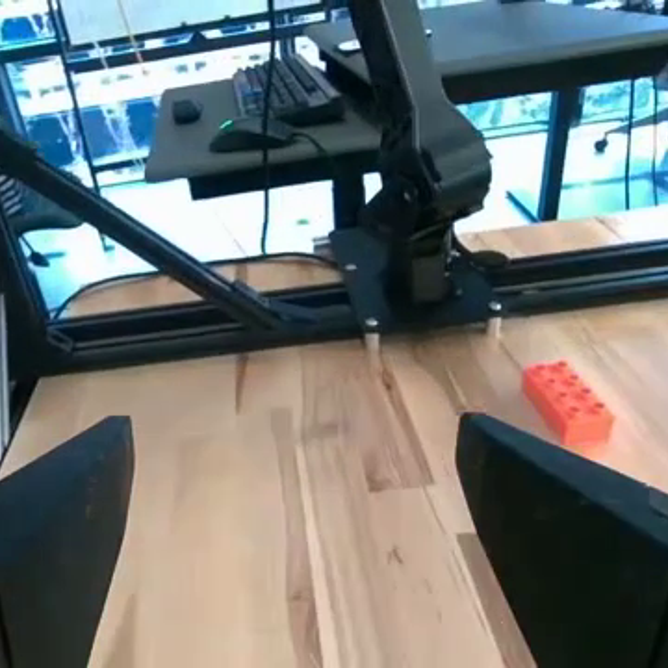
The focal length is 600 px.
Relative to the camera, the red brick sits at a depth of 410 mm.
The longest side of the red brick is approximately 76 mm.
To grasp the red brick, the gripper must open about 41 mm.
